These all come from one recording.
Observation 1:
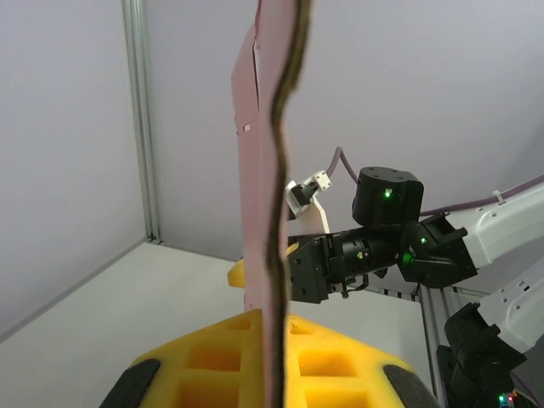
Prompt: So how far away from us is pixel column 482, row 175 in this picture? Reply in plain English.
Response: 26.1 inches.

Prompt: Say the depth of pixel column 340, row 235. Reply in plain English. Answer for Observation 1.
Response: Looks like 14.3 inches.

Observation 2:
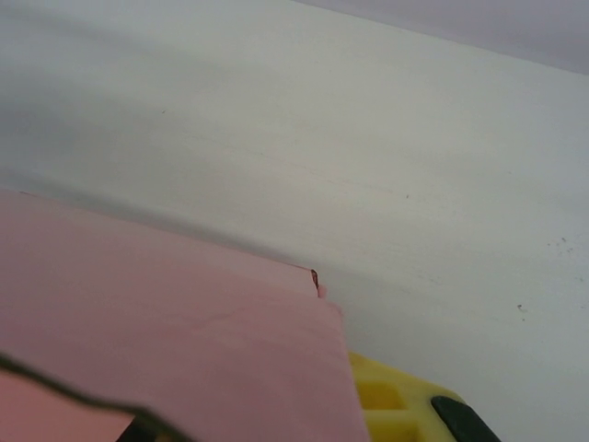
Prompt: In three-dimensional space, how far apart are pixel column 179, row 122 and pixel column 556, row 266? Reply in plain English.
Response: Looks like 10.8 inches.

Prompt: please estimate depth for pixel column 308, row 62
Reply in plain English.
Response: Depth: 13.4 inches.

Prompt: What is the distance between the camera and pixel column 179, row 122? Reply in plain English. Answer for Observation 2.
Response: The camera is 10.4 inches from pixel column 179, row 122.

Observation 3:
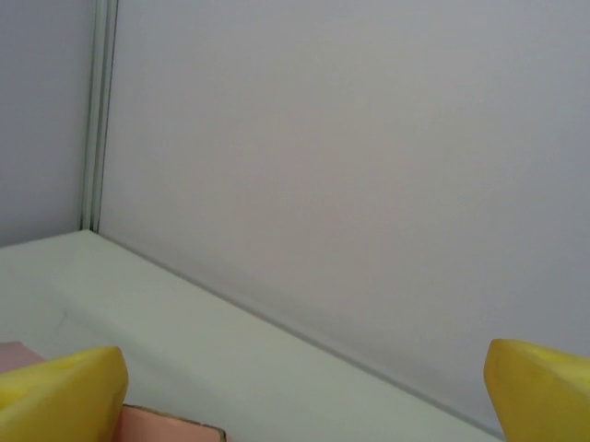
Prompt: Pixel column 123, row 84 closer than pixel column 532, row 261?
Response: no

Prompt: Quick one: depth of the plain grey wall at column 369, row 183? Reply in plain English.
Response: Approximately 20.0 inches.

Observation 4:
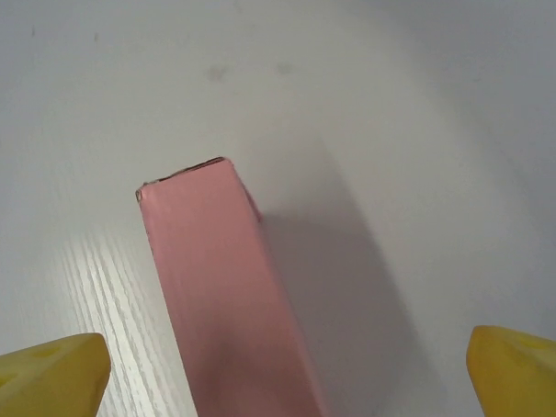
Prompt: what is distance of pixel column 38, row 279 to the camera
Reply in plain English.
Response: 9.4 inches, roughly.

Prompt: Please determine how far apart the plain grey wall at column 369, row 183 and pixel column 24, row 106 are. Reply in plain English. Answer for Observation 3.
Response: The distance is about 22.6 inches.

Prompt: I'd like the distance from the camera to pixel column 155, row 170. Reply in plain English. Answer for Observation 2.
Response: 9.2 inches.

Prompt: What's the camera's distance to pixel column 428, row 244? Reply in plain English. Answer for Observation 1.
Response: 13.7 inches, roughly.

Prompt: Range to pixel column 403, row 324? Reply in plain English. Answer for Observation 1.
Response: It's roughly 25.7 inches from the lens.

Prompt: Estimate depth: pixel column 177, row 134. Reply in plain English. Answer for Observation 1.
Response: Approximately 32.1 inches.

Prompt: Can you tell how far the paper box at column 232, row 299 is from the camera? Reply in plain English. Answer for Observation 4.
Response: It's 5.1 inches away.

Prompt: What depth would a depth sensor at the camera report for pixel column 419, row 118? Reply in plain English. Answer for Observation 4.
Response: I'd estimate 10.1 inches.

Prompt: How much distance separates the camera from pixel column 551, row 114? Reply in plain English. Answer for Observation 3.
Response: Roughly 16.1 inches from the viewpoint.

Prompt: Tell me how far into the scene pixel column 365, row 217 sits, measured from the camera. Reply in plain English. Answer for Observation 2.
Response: The depth is 9.1 inches.

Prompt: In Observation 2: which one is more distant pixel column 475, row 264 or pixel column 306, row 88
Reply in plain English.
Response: The more distant is pixel column 306, row 88.

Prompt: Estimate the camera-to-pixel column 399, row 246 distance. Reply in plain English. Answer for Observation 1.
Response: It's 14.1 inches away.

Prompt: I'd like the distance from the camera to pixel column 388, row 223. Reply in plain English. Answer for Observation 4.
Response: 9.3 inches, roughly.

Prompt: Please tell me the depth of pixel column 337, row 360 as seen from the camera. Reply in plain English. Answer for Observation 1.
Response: It's about 2.8 inches away.

